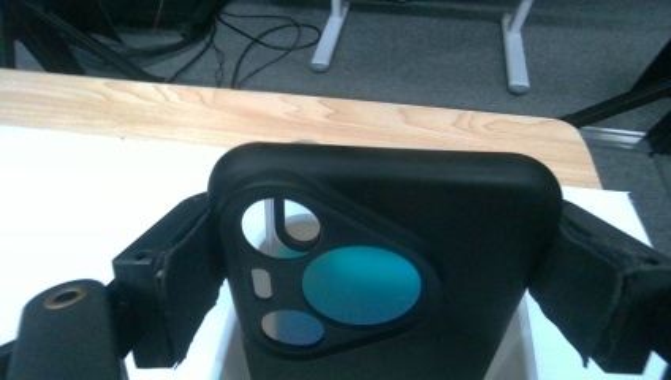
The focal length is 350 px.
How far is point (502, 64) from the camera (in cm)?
135.5
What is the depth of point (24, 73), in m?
0.379
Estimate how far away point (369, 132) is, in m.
0.320
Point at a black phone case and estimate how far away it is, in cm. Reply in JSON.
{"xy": [396, 262], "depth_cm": 7.9}
